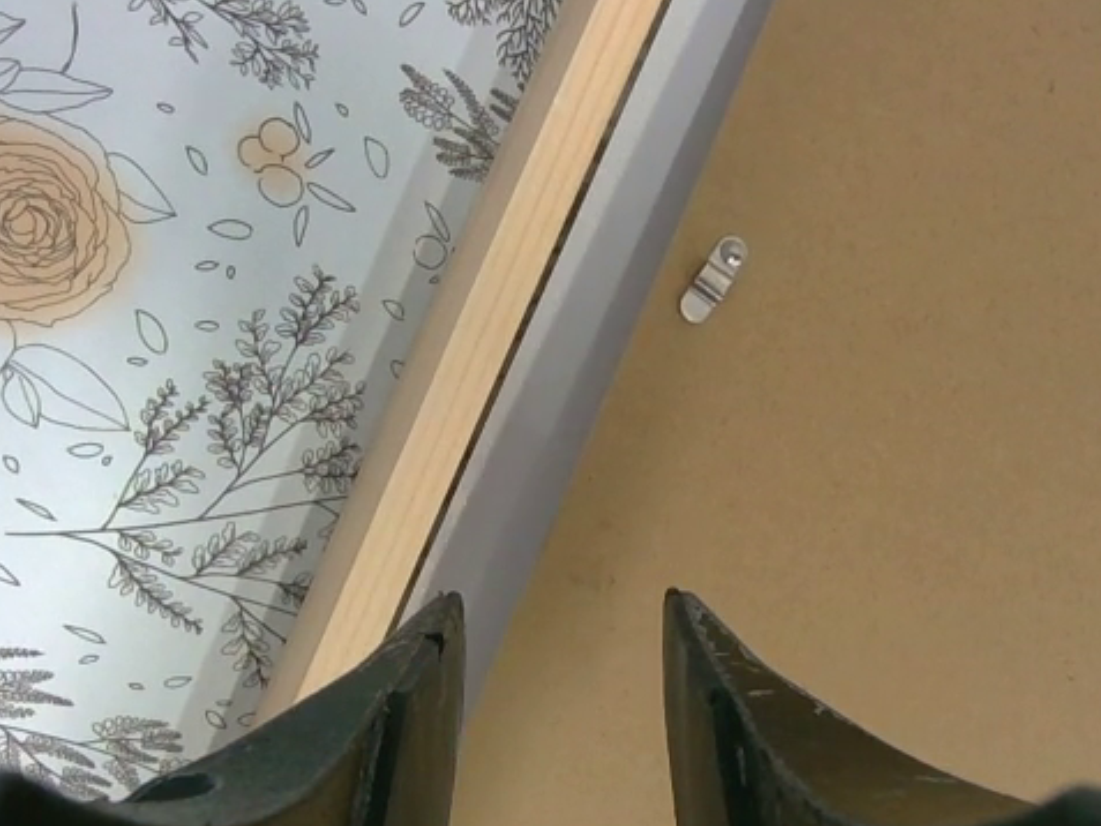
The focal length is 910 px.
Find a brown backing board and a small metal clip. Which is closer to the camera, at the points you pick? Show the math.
Brown backing board: at (965, 462), depth ≈ 24.2 cm
Small metal clip: at (714, 278), depth ≈ 21.6 cm
Compare the depths: 21.6 < 24.2
Closer: small metal clip
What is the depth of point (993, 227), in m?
0.234
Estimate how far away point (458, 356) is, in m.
0.205
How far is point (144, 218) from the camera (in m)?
0.186
